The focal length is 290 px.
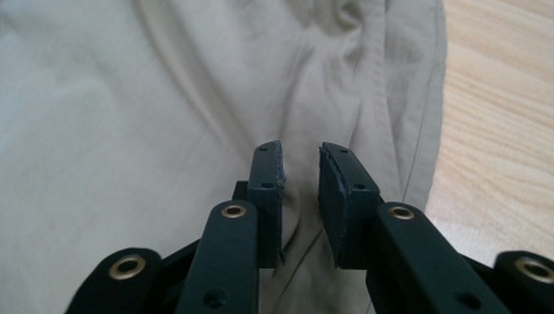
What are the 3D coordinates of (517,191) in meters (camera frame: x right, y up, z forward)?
(0.104, -0.015, 0.124)

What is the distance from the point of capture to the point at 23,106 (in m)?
0.130

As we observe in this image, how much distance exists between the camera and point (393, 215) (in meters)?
0.071

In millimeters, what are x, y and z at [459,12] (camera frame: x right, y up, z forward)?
(112, 88, 177)

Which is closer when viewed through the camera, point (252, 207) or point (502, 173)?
point (252, 207)

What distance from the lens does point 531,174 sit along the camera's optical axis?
0.421ft

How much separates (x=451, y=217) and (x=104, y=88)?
0.165 metres

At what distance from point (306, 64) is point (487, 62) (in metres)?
0.103

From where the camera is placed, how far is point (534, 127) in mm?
139

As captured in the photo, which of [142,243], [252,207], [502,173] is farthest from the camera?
[502,173]

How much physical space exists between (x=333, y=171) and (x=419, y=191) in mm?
45

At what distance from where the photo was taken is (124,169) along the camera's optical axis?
0.110 meters

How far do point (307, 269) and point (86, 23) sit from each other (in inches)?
6.89

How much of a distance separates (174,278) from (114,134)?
0.267 ft

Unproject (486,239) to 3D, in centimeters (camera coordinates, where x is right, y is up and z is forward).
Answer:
(8.4, -3.3, 11.5)

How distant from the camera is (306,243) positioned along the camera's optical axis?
95 mm

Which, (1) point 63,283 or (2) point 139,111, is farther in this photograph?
(2) point 139,111

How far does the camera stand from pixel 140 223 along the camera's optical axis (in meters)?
0.098

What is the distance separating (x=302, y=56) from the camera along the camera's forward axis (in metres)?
0.146

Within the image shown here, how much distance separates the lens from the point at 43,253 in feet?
0.306

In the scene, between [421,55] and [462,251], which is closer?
[462,251]

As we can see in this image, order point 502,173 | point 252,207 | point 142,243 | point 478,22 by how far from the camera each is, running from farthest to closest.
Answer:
point 478,22 → point 502,173 → point 142,243 → point 252,207

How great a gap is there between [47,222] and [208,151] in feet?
0.194
